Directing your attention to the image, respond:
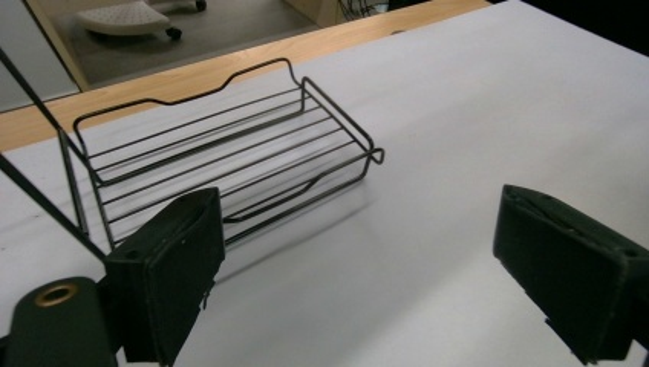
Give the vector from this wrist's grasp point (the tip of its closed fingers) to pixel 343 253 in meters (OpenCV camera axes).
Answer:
(0.005, 0.045, 0.139)

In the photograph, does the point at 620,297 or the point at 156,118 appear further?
the point at 156,118

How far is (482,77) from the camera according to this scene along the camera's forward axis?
425 mm

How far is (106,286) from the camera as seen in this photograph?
0.203 ft

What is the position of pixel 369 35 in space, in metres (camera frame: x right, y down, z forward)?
(0.068, -0.226, 0.506)

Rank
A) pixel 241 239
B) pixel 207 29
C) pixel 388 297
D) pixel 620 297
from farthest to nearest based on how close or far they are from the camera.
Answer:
pixel 207 29 → pixel 241 239 → pixel 388 297 → pixel 620 297

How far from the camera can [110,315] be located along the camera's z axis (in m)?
0.062

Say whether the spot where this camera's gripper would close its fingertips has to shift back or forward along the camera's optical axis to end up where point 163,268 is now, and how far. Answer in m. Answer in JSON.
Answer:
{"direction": "back", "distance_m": 0.050}

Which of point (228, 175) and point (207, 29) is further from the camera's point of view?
point (207, 29)

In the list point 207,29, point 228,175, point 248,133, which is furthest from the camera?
point 207,29

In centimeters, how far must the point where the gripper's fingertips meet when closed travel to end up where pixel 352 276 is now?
14.1

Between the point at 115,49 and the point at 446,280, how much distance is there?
5.858 feet

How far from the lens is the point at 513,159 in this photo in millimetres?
329

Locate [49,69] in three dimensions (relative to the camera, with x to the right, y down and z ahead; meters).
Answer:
(-0.918, -0.381, 1.099)

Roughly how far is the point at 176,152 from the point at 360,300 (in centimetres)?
21.4

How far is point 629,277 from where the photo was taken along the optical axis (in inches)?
2.31

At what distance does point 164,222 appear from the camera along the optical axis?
73mm

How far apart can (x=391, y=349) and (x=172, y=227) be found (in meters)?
0.185

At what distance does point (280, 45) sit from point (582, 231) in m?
0.475

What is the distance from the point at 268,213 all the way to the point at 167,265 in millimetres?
207

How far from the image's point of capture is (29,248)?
0.239 m

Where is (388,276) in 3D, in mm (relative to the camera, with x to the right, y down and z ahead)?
(46, 67, 243)

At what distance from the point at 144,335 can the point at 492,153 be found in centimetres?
34.2

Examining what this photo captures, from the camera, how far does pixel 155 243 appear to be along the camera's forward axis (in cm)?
6.5

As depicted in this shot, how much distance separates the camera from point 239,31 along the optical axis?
1.685 metres

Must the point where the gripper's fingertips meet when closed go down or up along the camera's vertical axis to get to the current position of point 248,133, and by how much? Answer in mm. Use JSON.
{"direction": "up", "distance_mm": 57}
